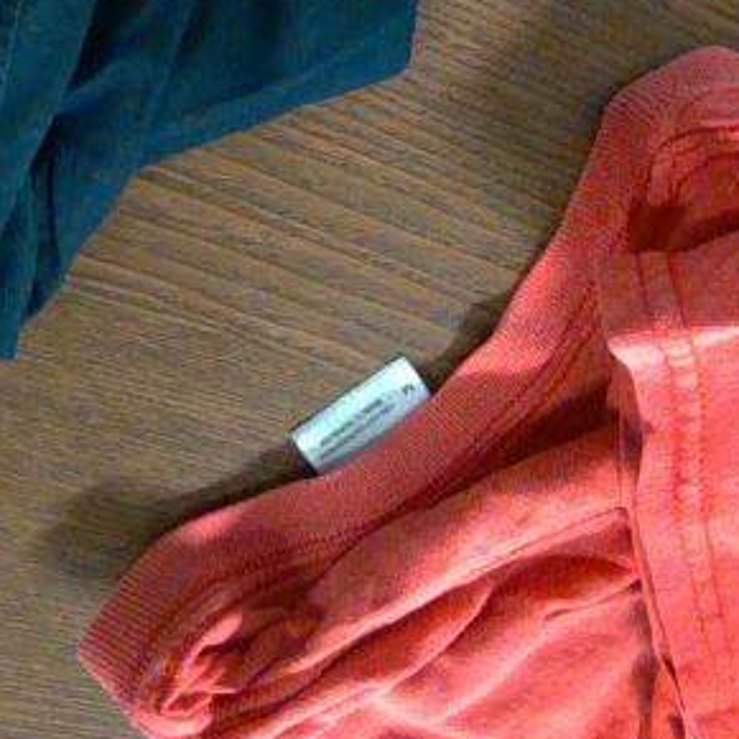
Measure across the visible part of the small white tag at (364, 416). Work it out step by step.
Physical span ≈ 3.3 cm
Edges: (307, 456), (420, 377)
Span in the image = √((420 − 307)² + (456 − 377)²) = 138 px
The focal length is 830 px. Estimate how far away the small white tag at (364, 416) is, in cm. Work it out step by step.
Depth = focal length × physical span ÷ span in the image = 830 × 3.3 ÷ 138 = 19.8 cm
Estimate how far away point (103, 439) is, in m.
0.189
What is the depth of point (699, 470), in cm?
17.6
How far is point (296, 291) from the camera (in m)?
0.189
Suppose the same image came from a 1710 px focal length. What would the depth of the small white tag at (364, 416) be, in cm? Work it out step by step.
Depth = focal length × physical span ÷ span in the image = 1710 × 3.3 ÷ 138 = 40.9 cm
